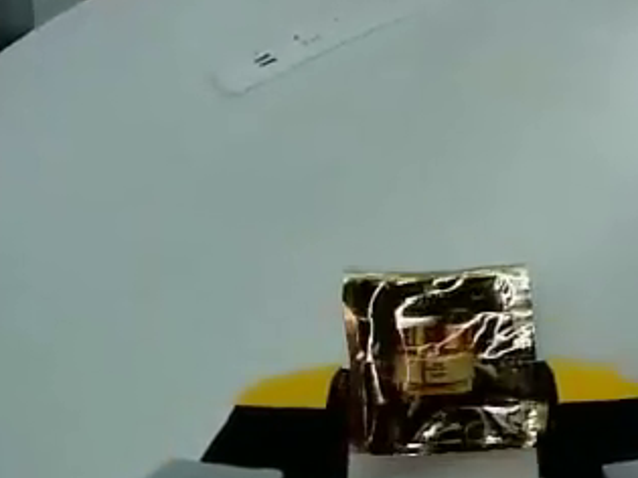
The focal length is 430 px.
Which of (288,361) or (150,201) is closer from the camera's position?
(288,361)

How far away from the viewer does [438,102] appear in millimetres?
248

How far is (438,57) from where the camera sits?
0.280 metres

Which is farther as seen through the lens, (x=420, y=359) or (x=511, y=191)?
(x=511, y=191)

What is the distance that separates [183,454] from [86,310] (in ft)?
0.319

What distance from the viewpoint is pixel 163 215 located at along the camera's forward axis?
23.6 centimetres

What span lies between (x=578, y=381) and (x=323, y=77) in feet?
0.856

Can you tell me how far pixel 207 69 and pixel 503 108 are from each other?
23.8 cm

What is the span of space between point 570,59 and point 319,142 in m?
0.196

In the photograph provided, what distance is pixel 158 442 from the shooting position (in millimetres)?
158

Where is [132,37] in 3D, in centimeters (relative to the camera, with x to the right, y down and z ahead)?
(-23.2, -21.6, 42.9)

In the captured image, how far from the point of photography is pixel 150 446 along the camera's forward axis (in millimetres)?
158

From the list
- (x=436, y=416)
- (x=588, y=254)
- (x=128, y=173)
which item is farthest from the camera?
(x=128, y=173)

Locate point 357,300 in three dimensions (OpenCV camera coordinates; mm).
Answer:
(12, 21, 144)

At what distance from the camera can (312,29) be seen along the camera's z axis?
34.3 cm

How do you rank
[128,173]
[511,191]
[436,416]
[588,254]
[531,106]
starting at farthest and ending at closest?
[128,173]
[531,106]
[511,191]
[588,254]
[436,416]

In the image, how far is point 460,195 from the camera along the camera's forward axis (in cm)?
20.1

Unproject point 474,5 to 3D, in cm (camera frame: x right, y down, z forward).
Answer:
(13.5, -21.4, 33.0)

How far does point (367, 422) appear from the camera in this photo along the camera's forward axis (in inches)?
4.73

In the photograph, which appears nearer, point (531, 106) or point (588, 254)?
point (588, 254)

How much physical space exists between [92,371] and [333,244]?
139 mm

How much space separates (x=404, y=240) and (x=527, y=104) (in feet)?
0.419

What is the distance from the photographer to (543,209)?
18.5 cm
